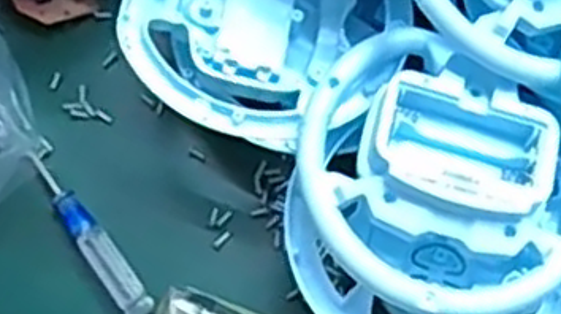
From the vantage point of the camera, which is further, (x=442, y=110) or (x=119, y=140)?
(x=119, y=140)

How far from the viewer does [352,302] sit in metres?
0.328

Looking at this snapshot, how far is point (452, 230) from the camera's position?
12.42 inches

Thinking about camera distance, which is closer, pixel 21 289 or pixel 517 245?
pixel 517 245

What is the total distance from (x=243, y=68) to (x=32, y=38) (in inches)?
3.79

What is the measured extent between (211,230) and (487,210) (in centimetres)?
10.7

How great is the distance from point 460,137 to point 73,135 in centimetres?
14.8

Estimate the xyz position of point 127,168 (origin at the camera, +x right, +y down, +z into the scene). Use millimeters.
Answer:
(-57, 4, 378)

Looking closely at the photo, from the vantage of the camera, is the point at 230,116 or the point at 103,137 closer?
the point at 230,116

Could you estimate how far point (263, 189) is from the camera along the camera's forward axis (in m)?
0.373

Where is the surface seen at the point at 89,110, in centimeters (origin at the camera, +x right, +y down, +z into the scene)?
(-7.2, -1.8, 38.5)

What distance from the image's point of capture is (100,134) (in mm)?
383

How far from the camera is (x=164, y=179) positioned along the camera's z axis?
0.377 meters

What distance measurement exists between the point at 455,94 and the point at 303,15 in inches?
2.88

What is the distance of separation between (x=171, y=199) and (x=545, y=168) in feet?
0.457

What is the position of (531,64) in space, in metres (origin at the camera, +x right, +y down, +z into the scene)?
(0.084, -0.031, 0.323)

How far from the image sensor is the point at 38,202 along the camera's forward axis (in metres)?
0.363

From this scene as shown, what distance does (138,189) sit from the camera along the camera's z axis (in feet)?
1.231

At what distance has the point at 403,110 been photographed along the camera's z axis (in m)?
0.326

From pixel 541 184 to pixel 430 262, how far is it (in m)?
0.048

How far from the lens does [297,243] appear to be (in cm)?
33.4
